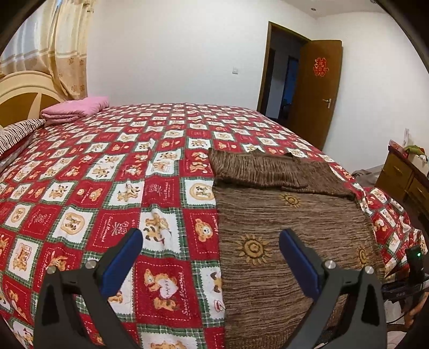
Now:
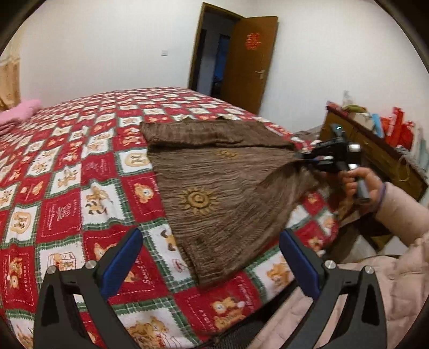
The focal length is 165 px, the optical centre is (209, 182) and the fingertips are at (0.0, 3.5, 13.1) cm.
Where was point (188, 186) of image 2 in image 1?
[248, 232]
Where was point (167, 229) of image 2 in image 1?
[217, 272]
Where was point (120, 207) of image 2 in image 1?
[177, 240]
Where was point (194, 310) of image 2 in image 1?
[217, 344]
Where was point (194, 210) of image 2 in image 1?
[247, 259]
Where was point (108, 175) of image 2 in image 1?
[170, 203]
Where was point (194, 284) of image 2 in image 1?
[226, 324]
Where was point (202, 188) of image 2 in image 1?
[259, 237]
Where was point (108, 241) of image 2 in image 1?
[159, 270]
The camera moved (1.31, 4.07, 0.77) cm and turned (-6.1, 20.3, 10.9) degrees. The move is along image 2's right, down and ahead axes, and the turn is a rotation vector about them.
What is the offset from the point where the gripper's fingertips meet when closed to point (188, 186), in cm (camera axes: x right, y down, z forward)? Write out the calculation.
Same point in image 1: (248, 232)
Lens distortion: too large to triangulate
Depth by eye ≈ 24.8 cm
Right of the camera = (x − centre x) × depth / focal length = (188 − 209) × 24.8 / 165 = -3.2 cm
Down from the camera = (y − centre y) × depth / focal length = (186 − 182) × 24.8 / 165 = 0.6 cm
Offset = (right, down, depth) − fingertips = (-3.2, 0.6, 24.8) − (0.0, 3.5, 13.1) = (-3.2, -2.9, 11.7) cm
Would the fingertips close on that exact spot? no
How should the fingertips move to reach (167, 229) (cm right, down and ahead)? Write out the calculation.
Same point in image 1: (217, 272)
Lens distortion: too large to triangulate
Depth by eye ≈ 18.8 cm
Right of the camera ≈ -5.1 cm
Down from the camera ≈ 5.6 cm
Offset = (right, down, depth) − fingertips = (-5.1, 5.6, 18.8) − (0.0, 3.5, 13.1) = (-5.1, 2.1, 5.7) cm
Would the fingertips close on that exact spot? no
